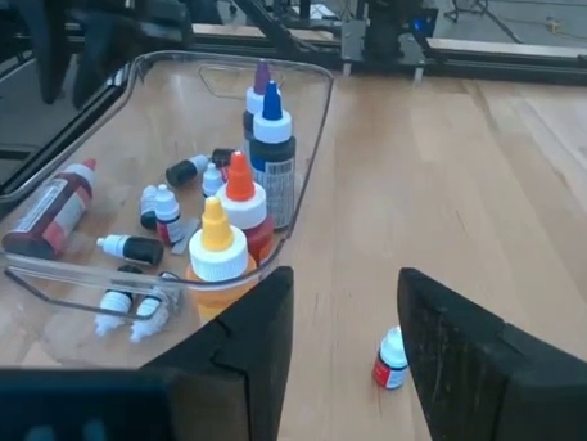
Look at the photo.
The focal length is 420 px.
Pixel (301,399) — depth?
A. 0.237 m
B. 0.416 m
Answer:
A
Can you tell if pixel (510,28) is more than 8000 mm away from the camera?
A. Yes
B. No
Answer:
B
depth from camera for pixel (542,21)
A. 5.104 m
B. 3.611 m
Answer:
B
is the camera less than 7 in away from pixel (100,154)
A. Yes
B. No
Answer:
B
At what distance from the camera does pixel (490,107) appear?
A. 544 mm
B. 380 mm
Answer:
A
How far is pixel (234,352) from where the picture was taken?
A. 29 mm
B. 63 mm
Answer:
B
